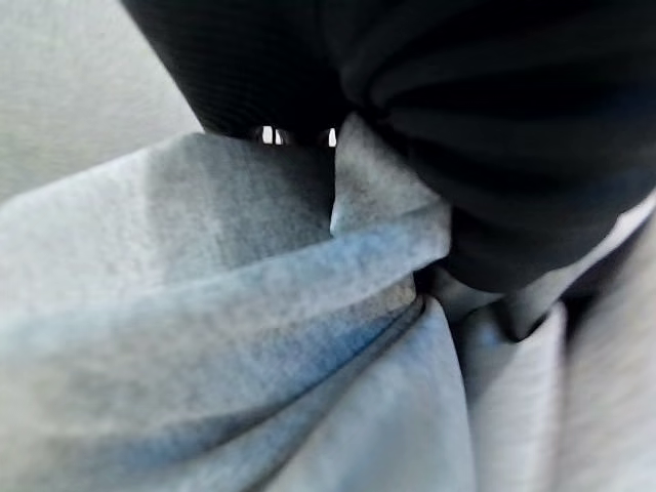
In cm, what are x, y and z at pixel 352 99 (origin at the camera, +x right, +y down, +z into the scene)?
(0.3, -3.4, 6.7)

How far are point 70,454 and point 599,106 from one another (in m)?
0.112

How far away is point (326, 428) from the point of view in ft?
0.240

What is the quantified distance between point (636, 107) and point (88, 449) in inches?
4.46

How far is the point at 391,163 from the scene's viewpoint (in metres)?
0.071

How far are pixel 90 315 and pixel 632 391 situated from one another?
0.145 meters

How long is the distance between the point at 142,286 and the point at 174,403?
2.7 centimetres

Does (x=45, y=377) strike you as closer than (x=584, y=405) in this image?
Yes

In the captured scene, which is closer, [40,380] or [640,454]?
[40,380]

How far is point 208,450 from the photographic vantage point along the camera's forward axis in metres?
0.072

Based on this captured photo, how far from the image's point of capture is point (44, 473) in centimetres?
6.5

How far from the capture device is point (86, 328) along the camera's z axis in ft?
0.212

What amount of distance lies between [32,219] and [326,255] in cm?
7.1

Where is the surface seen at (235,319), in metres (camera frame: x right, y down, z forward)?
(-0.022, 0.012, 0.069)

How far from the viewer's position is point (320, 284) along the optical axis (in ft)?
0.236

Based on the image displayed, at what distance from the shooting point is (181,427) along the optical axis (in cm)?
7.0

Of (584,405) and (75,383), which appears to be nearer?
(75,383)

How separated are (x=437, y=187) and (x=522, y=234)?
2.0 centimetres

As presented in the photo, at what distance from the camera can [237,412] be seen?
0.240 feet

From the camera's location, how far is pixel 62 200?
3.11 inches

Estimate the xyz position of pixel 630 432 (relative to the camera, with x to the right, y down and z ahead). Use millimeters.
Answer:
(87, 50, 94)
